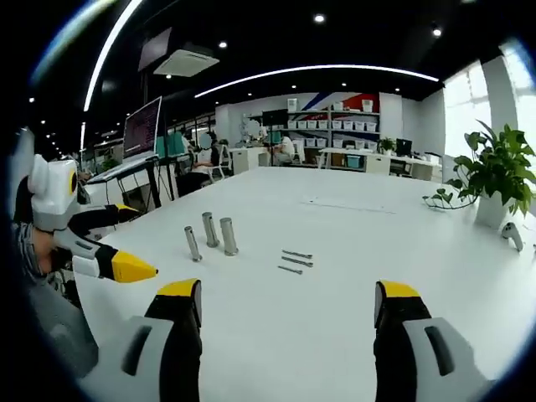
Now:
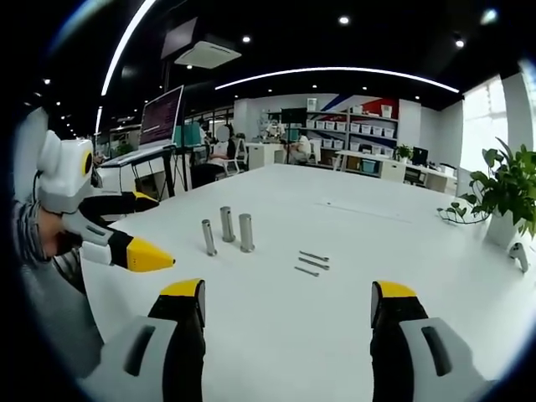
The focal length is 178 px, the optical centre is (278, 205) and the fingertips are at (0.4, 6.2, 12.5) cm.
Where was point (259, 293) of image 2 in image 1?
[244, 295]
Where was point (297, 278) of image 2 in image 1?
[282, 277]
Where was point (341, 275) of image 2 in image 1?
[327, 272]
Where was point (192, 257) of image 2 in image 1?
[178, 264]
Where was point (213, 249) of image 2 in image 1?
[198, 255]
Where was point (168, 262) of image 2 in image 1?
[151, 272]
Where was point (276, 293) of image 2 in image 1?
[261, 293]
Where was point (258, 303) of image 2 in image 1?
[243, 304]
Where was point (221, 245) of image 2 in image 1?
[206, 251]
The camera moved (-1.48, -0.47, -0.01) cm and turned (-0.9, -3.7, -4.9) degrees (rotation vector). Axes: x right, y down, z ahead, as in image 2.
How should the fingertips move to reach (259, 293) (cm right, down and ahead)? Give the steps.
Same point in image 1: (244, 295)
Lens distortion: too large to triangulate
Depth ≈ 20.9 cm
Right of the camera ≈ -2.5 cm
Down from the camera ≈ 11.4 cm
Offset = (right, down, depth) − fingertips = (-2.5, 11.4, 20.9) − (0.4, 6.2, 12.5) = (-2.9, 5.2, 8.4) cm
Between the fingers? no
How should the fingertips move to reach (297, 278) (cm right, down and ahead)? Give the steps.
Same point in image 1: (282, 277)
Lens distortion: too large to triangulate
Depth ≈ 23.9 cm
Right of the camera ≈ 2.7 cm
Down from the camera ≈ 10.4 cm
Offset = (right, down, depth) − fingertips = (2.7, 10.4, 23.9) − (0.4, 6.2, 12.5) = (2.3, 4.2, 11.4) cm
Between the fingers? no
